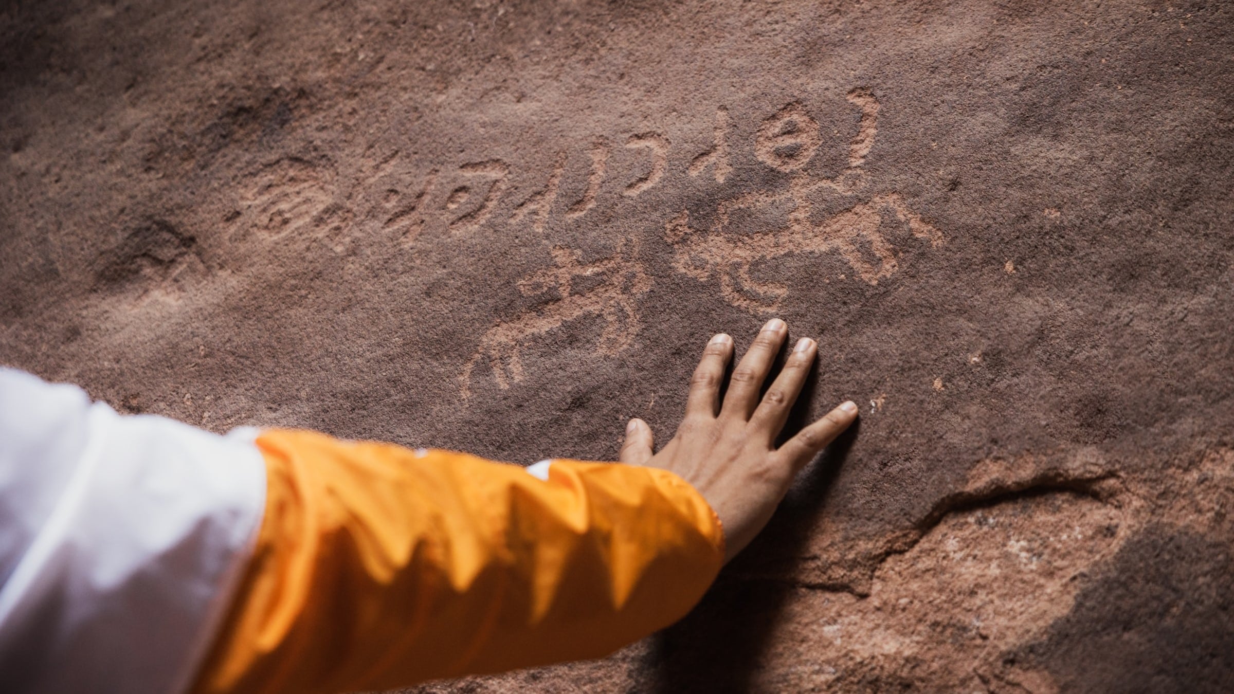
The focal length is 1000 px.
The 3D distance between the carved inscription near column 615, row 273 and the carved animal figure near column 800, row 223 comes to 15 centimetres.
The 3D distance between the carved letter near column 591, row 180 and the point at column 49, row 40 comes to 69 centimetres.
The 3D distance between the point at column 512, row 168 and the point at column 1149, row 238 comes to 51 centimetres.
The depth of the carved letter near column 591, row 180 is 86 centimetres.
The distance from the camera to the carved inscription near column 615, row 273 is 82 centimetres.
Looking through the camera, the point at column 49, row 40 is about 111 centimetres away.
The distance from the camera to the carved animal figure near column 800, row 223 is 78 centimetres.
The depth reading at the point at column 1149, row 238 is 71 centimetres.
